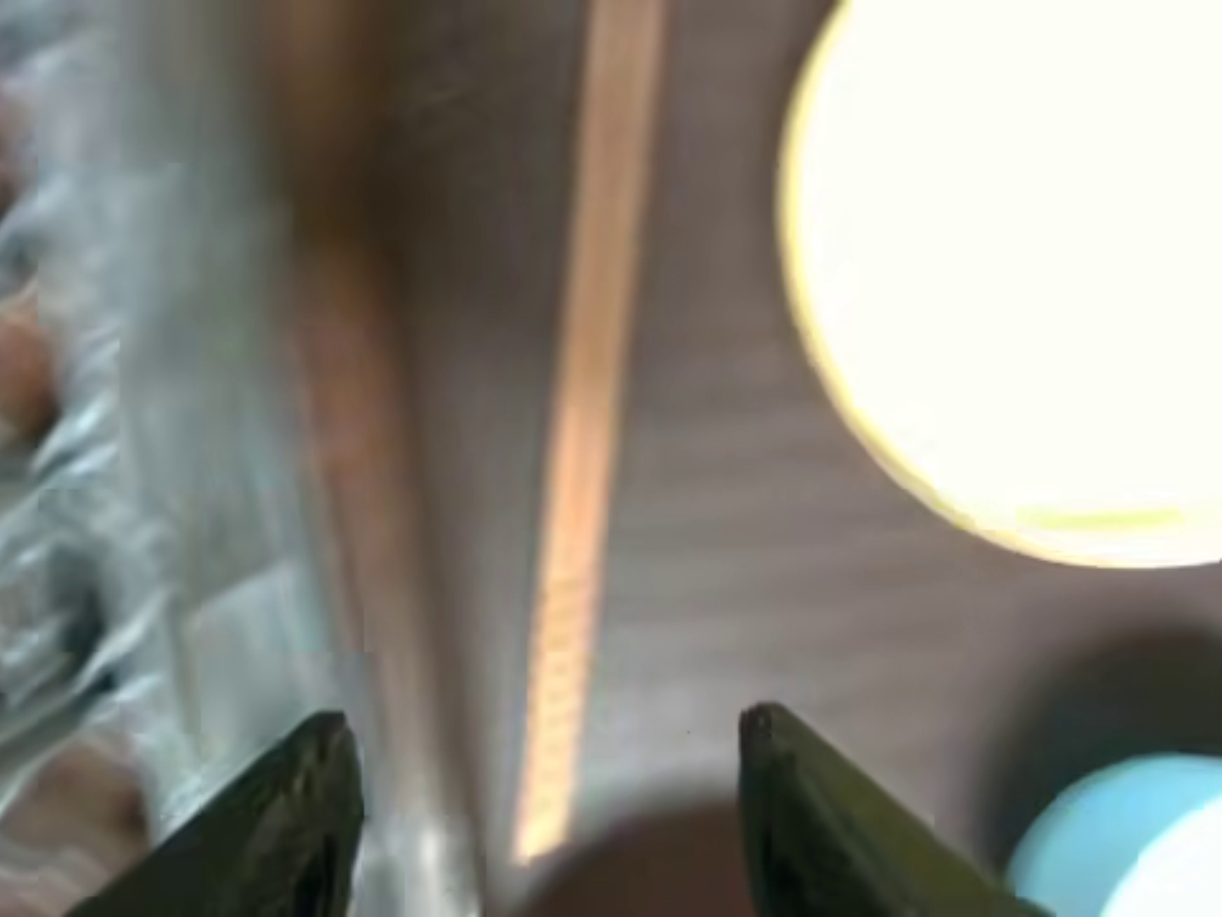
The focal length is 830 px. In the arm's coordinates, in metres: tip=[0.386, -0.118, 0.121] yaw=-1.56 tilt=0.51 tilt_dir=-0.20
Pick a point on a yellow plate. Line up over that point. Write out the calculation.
Yellow plate: pixel (1090, 255)
Spot straight below the gripper: (472, 608)
Offset right in the picture ≈ 0.177 m
Offset up in the picture ≈ 0.101 m
Picture right, in the arm's axes = (cos(yaw), sin(yaw)) = (cos(-1.56), sin(-1.56)) = (0.011, -1.000)
Picture up, in the arm's axes = (-sin(yaw), cos(yaw)) = (1.000, 0.011)
Move = offset right × picture right + offset up × picture up = 0.177 × (0.011, -1.000) + 0.101 × (1.000, 0.011) = (0.103, -0.176) m
Target = tip + move = (0.386, -0.118) + (0.103, -0.176) = (0.489, -0.294) m
Length of the move = √(0.103² + (-0.176)²) = 0.204 m
Already lined up (within 0.02 m)? 0.204 ≥ 0.02, so no
